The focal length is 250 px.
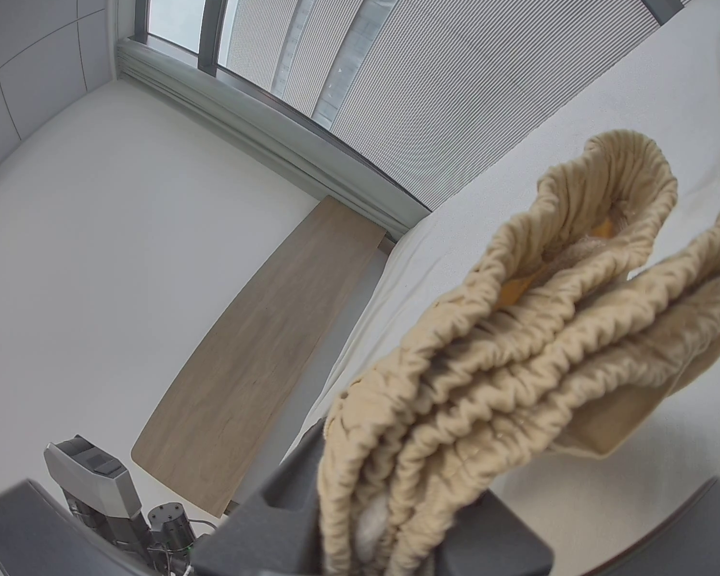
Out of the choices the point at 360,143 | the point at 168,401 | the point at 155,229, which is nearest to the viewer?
the point at 168,401

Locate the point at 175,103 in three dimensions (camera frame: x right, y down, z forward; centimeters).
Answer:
(-117.3, -114.9, 112.6)

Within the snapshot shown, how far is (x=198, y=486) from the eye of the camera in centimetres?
63.3

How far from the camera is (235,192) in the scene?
118.1 cm

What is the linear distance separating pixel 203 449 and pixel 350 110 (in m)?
1.538

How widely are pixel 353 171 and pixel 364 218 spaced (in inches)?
11.19

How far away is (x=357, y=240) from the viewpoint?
127.5 centimetres

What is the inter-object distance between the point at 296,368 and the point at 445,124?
117.3 cm

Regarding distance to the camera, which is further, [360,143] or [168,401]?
[360,143]

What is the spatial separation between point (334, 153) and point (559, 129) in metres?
0.930

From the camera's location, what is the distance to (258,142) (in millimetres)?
1168

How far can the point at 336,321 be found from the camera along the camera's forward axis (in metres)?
1.082

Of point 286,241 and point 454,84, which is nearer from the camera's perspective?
point 454,84

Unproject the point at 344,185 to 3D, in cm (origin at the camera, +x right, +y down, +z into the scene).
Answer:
(-7.8, -51.1, 119.4)

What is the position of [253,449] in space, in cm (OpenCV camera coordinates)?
(-38.4, 57.3, 76.1)

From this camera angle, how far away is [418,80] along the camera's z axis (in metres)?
0.812

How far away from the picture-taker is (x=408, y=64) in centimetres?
77.7

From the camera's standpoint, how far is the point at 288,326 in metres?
0.990

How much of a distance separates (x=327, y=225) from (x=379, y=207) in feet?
0.927

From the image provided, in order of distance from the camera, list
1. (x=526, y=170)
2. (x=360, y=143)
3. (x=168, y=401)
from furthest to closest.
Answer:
(x=360, y=143)
(x=168, y=401)
(x=526, y=170)

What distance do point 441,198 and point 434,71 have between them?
22.91 inches

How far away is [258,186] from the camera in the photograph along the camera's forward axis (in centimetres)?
124.9
